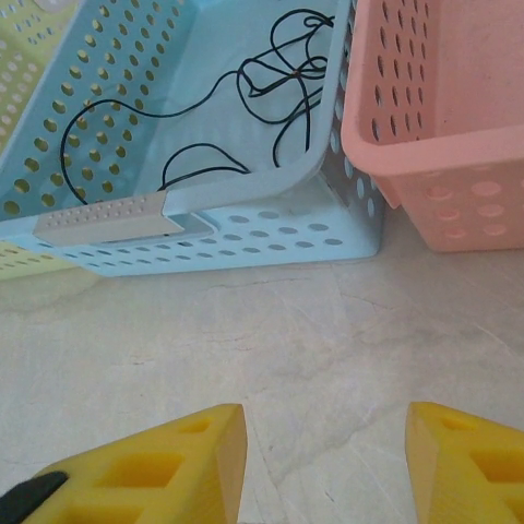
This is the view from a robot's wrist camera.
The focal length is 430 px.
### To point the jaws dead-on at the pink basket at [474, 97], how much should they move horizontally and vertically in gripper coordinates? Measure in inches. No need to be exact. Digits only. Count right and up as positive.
[3, 2]

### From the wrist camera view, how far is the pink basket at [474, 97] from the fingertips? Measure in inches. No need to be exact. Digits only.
7

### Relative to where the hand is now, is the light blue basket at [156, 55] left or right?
left

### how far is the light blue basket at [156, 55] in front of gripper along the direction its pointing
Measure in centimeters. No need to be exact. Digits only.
31

